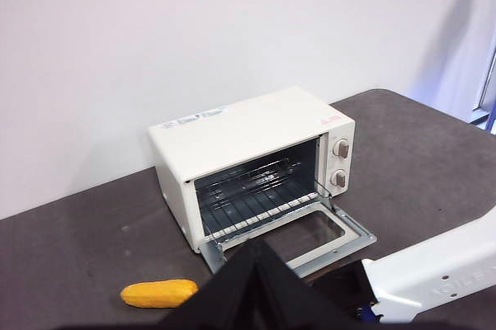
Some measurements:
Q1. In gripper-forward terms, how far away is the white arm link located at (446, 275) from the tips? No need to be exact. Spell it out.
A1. twenty-three centimetres

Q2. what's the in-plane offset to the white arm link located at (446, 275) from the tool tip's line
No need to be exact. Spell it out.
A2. twenty centimetres to the right and seventeen centimetres down

